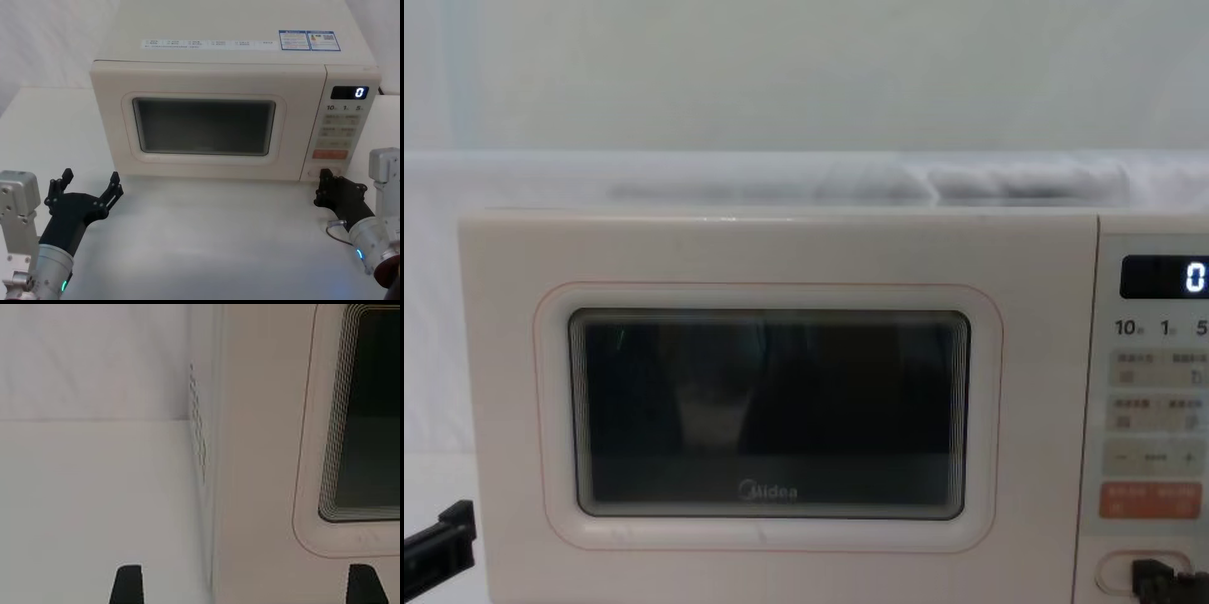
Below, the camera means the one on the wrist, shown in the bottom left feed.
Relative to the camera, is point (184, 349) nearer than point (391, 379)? No
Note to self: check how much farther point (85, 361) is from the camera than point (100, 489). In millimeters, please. 91 mm
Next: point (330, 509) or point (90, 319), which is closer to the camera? Point (330, 509)
